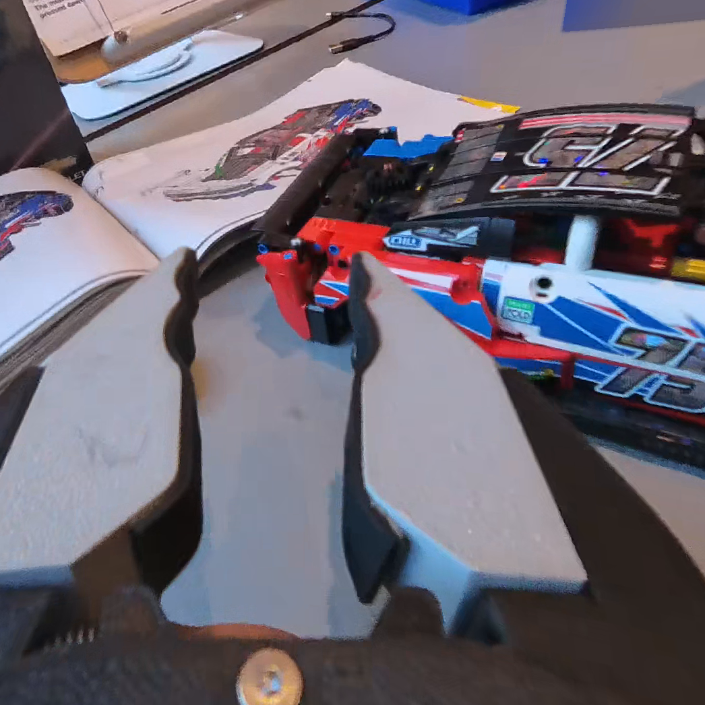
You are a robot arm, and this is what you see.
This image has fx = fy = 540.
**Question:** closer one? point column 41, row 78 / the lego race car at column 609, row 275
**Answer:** I'd say the lego race car at column 609, row 275.

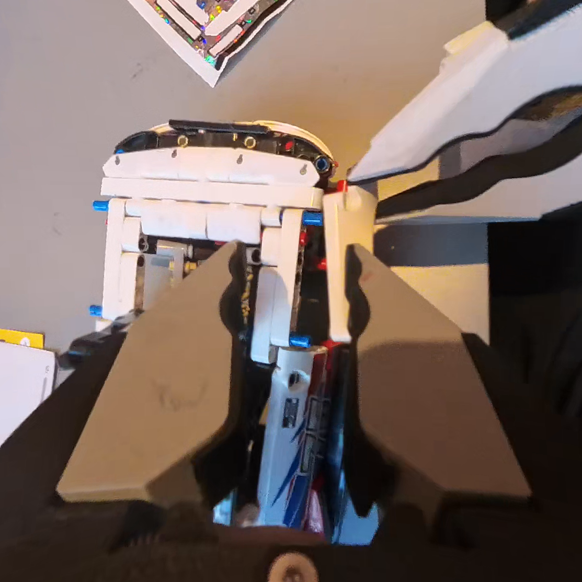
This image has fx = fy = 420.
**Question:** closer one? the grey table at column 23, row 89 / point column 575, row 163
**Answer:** I'd say point column 575, row 163.

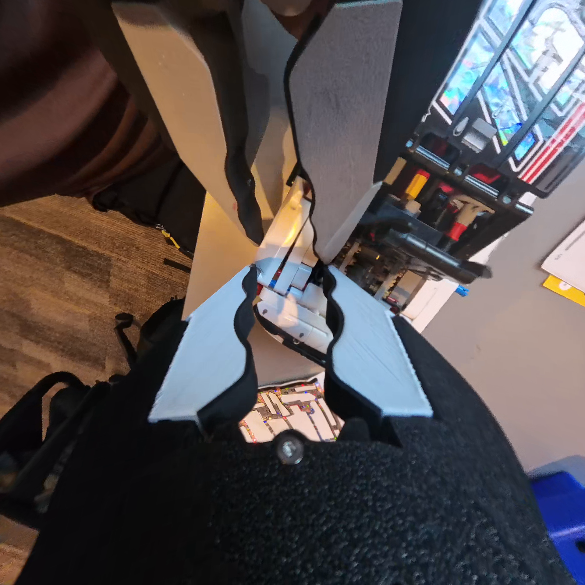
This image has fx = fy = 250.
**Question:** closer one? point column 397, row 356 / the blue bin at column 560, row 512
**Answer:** I'd say point column 397, row 356.

